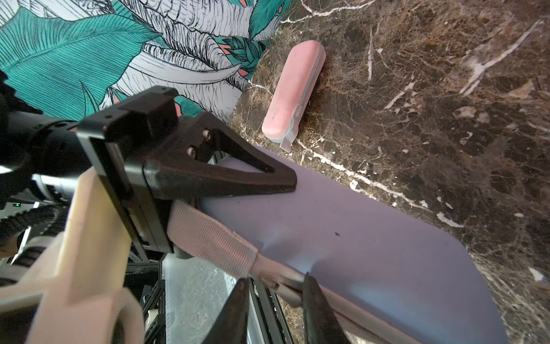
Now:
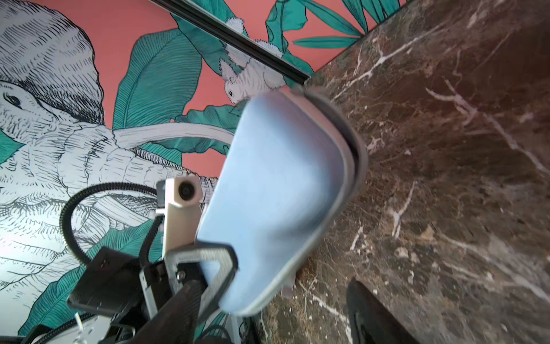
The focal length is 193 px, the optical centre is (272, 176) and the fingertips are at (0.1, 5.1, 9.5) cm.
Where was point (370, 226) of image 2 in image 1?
[427, 82]
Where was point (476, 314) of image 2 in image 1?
[544, 173]
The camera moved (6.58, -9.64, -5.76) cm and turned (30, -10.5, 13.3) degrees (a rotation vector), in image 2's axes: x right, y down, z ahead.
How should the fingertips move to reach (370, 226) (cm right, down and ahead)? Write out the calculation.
Match in image 1: (427, 82)
Lens distortion: small, but non-square pixels can throw off triangulation
Estimated depth ≈ 28.2 cm
Right of the camera ≈ 14.3 cm
Down from the camera ≈ 6.8 cm
From the fingertips = (right, down, depth) − fingertips = (14.3, 6.8, 28.2) − (0.1, 5.1, 9.5) = (14.2, 1.7, 18.7) cm
Between the fingers? no
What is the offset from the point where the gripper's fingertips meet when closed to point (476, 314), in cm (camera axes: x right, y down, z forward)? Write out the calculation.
Match in image 1: (544, 173)
Lens distortion: small
Without the rotation = (544, 173) rotated by (-30, 10.5, -13.3) degrees = (708, 200)
Disparity in x = 708 − 476 = 232 px
Pixels from centre = 708 − 272 = 436 px
Depth = (focal length × move right − pixels from centre × move ahead) ÷ disparity = (193 × 6.58 − 436 × (-5.76)) ÷ 232 = (1269.94 − (-2511.36)) ÷ 232 = 3781.3 ÷ 232 = 16.3 cm
Right of the camera ≈ 17.4 cm
Down from the camera ≈ 10.8 cm
From the fingertips = (right, down, depth) − fingertips = (17.4, 10.8, 16.3) − (0.1, 5.1, 9.5) = (17.3, 5.7, 6.8) cm
Between the fingers? no
